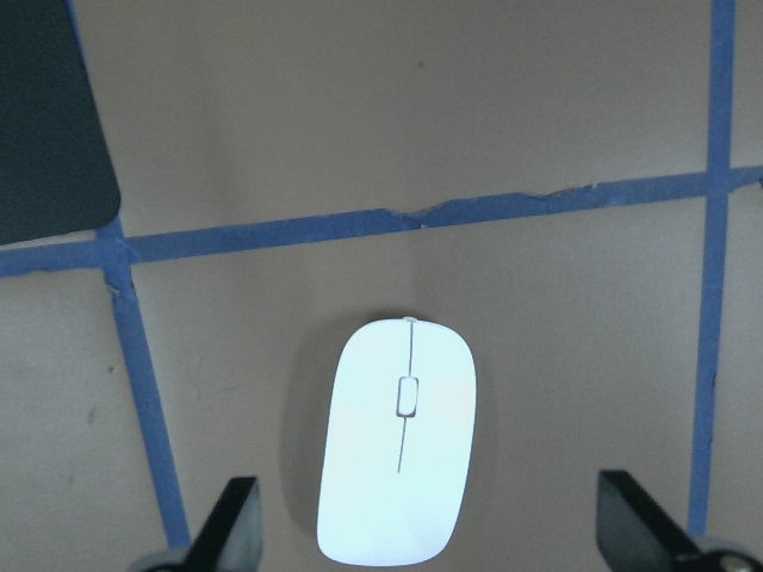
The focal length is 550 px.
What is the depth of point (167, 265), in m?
0.208
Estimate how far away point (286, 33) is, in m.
0.193
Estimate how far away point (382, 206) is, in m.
0.212
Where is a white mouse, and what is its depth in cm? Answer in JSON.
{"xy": [401, 417], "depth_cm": 21.3}
